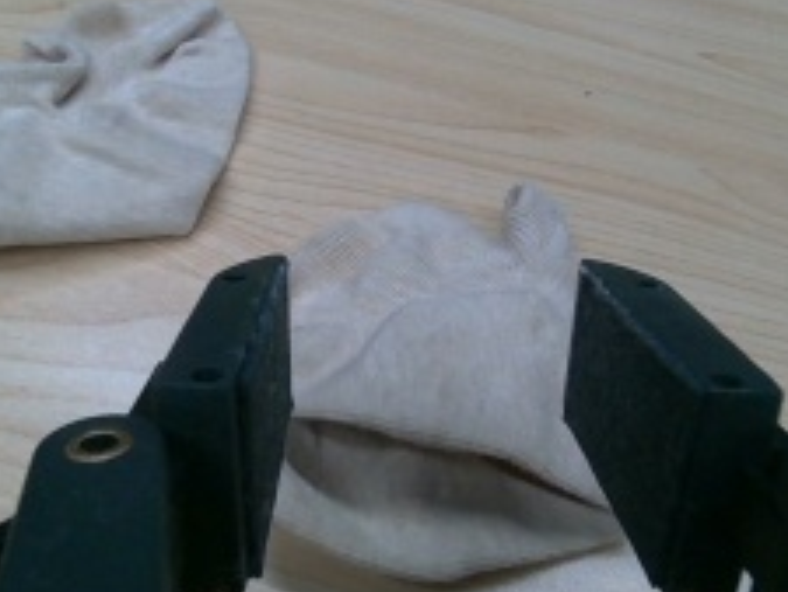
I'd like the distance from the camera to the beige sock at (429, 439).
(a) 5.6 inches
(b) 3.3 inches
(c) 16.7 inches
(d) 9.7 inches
a
